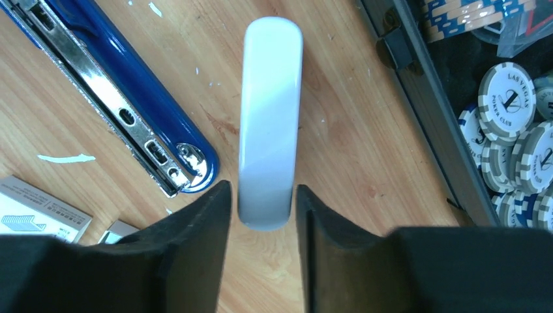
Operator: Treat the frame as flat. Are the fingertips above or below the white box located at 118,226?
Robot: Above
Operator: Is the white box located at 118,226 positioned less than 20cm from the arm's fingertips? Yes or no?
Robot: Yes
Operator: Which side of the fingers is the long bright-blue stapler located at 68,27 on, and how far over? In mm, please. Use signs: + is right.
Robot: -91
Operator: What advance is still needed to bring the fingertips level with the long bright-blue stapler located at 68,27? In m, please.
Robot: 0.047
